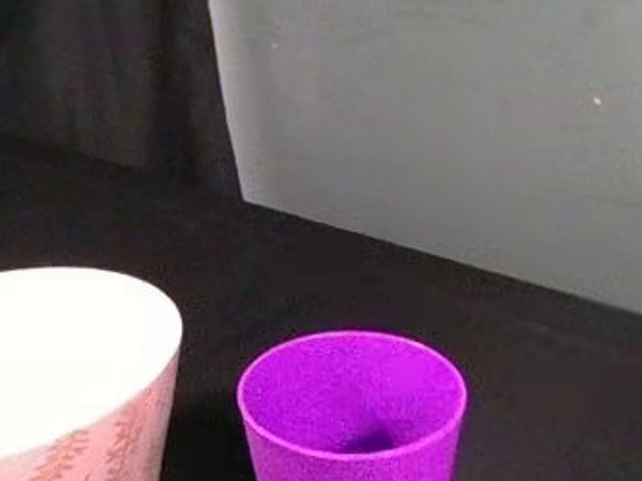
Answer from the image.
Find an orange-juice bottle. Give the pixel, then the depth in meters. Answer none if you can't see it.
none
Looking from the camera, how much further away is the spot at (x=569, y=209) than the spot at (x=190, y=333), in meters?
0.320 m.
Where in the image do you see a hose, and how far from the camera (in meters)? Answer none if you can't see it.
none
I'd like the distance from the camera to the spot at (x=327, y=261). Answer in meters.
0.488 m.
